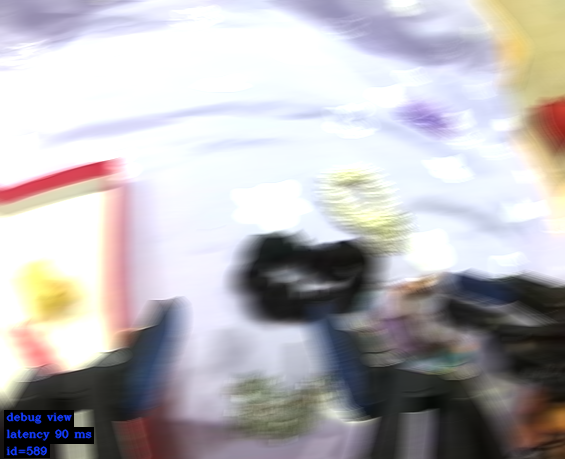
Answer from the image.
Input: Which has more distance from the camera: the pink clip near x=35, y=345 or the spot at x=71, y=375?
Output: the pink clip near x=35, y=345
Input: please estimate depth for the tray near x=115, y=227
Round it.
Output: 15 cm
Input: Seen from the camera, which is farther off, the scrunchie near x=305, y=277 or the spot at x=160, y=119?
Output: the spot at x=160, y=119
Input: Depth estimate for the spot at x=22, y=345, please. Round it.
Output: 10 cm
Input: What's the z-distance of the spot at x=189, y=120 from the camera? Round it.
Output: 23 cm
